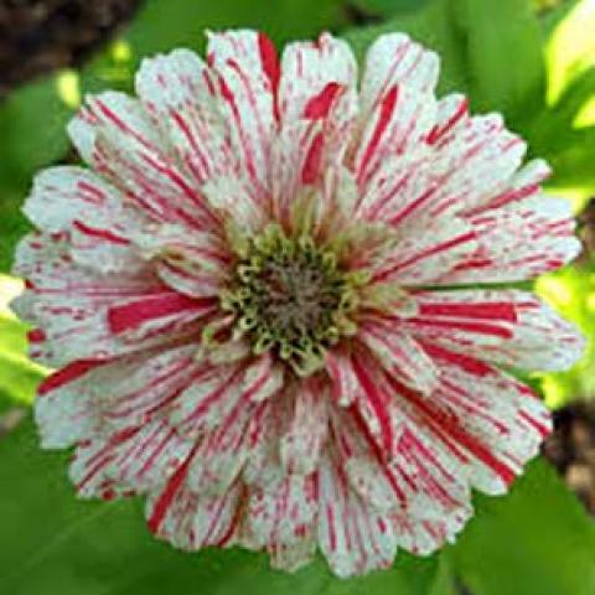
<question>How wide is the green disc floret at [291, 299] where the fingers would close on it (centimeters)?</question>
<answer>1.9 centimetres</answer>
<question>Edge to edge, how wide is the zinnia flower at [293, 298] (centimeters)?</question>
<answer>7.3 centimetres</answer>
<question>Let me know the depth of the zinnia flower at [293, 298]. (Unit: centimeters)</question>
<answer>28.3 centimetres</answer>
